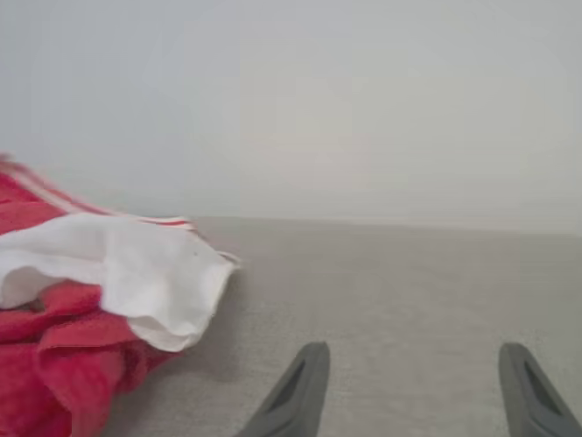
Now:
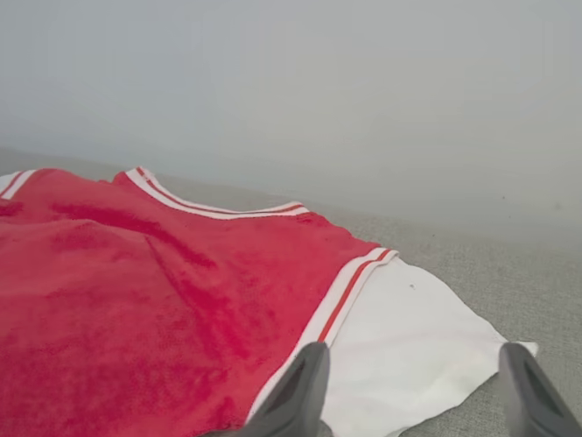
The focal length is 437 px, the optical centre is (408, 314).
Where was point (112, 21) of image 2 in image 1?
[86, 72]
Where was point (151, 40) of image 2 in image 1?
[127, 87]
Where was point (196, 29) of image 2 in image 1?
[171, 71]
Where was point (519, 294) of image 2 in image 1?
[521, 273]
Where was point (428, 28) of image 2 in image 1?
[396, 48]
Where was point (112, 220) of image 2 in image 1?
hidden
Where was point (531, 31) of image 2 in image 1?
[493, 41]
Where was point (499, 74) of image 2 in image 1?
[467, 85]
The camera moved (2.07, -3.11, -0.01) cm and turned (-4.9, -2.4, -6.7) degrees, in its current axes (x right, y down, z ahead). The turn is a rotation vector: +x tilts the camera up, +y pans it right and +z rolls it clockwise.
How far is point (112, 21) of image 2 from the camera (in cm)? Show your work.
In image 1: (86, 72)
Lens distortion: too large to triangulate
Estimated depth ≈ 49.3 cm
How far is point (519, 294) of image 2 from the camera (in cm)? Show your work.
In image 1: (521, 273)
Lens distortion: small
Corrected for the turn = (521, 273) rotated by (4.9, 2.4, 6.7) degrees = (548, 249)
Disparity in y = 249 − 294 = -45 px
Pixels from centre = 249 − 314 = -65 px
Depth = (focal length × move down − pixels from centre × move ahead) / disparity = (437 × (-3.11) − (-65) × (-0.01)) / (-45) = (-1359.07 − 0.65) / (-45) = -1359.72 / (-45) = 30.2 cm
